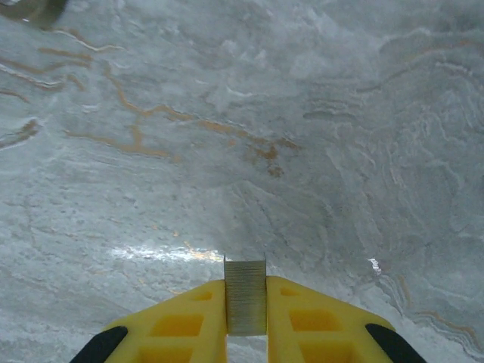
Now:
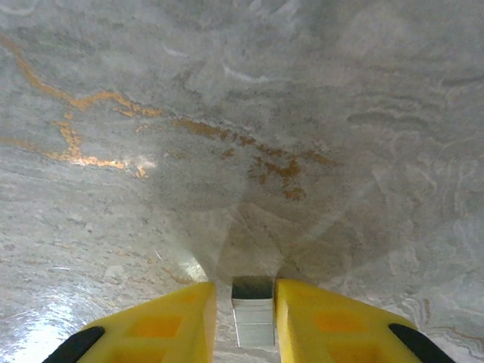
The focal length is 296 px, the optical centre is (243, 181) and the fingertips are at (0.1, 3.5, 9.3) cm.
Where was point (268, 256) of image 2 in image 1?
[262, 229]
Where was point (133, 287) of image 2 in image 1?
[159, 262]
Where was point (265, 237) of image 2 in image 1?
[258, 210]
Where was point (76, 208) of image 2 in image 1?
[131, 188]
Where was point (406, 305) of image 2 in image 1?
[384, 283]
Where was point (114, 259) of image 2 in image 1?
[149, 233]
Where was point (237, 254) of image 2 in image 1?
[239, 227]
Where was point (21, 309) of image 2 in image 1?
[73, 285]
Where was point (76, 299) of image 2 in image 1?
[115, 275]
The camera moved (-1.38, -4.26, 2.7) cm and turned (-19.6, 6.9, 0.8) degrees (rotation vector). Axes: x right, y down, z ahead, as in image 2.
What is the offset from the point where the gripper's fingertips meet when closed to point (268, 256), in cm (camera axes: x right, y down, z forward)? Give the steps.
Same point in image 1: (262, 229)
Lens distortion: small
With the camera's turn undone = (262, 229) rotated by (19.6, -6.9, -0.8) degrees = (226, 127)
Disparity in y = 127 - 256 = -129 px
Pixels from centre = 127 - 181 = -54 px
Depth = (focal length * move down - pixels from centre * move ahead) / disparity = (296 * (-4.26) - (-54) * 2.7) / (-129) = (-1260.96 - (-145.8)) / (-129) = -1115.16 / (-129) = 8.6 cm
Right of the camera = (x - centre x) * depth / focal length = (268 - 243) * 8.6 / 296 = 0.7 cm
Down from the camera = (y - centre y) * depth / focal length = (256 - 181) * 8.6 / 296 = 2.2 cm
From the fingertips = (right, down, depth) - fingertips = (0.7, 2.2, 8.6) - (0.1, 3.5, 9.3) = (0.6, -1.3, -0.7) cm
Would the fingertips close on that exact spot? maybe
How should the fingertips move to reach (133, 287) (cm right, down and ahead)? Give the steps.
Same point in image 1: (159, 262)
Lens distortion: small
With the camera's turn undone = (159, 262) rotated by (19.6, -6.9, -0.8) degrees = (123, 161)
Disparity in y = 161 - 287 = -126 px
Pixels from centre = 161 - 181 = -20 px
Depth = (focal length * move down - pixels from centre * move ahead) / disparity = (296 * (-4.26) - (-20) * 2.7) / (-126) = (-1260.96 - (-54)) / (-126) = -1206.96 / (-126) = 9.6 cm
Right of the camera = (x - centre x) * depth / focal length = (133 - 243) * 9.6 / 296 = -3.6 cm
Down from the camera = (y - centre y) * depth / focal length = (287 - 181) * 9.6 / 296 = 3.4 cm
From the fingertips = (right, down, depth) - fingertips = (-3.6, 3.4, 9.6) - (0.1, 3.5, 9.3) = (-3.7, -0.1, 0.3) cm
Would the fingertips close on that exact spot? maybe
